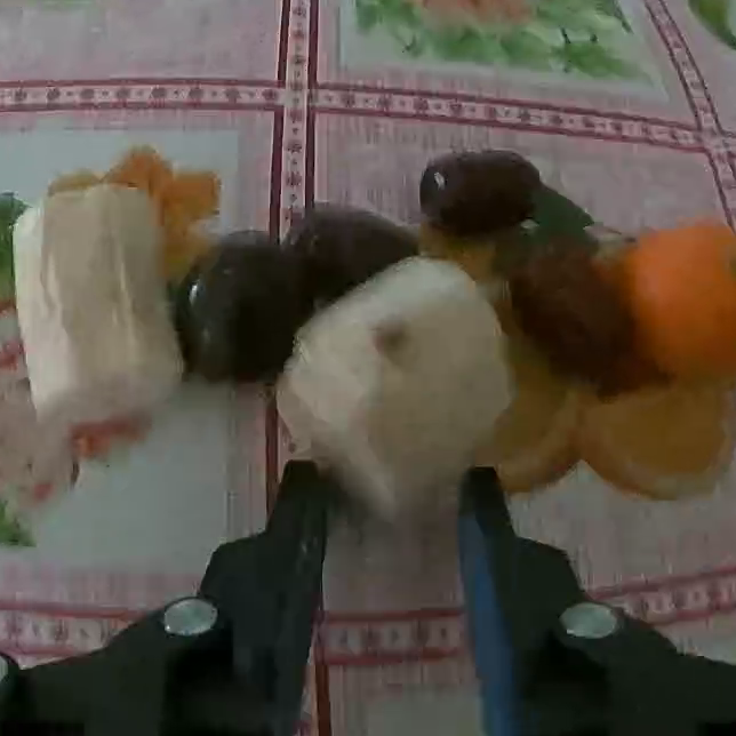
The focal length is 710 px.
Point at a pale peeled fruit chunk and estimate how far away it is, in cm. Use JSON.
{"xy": [392, 390], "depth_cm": 11.1}
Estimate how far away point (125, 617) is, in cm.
10.8
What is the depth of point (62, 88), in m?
0.15
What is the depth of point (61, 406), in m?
0.10
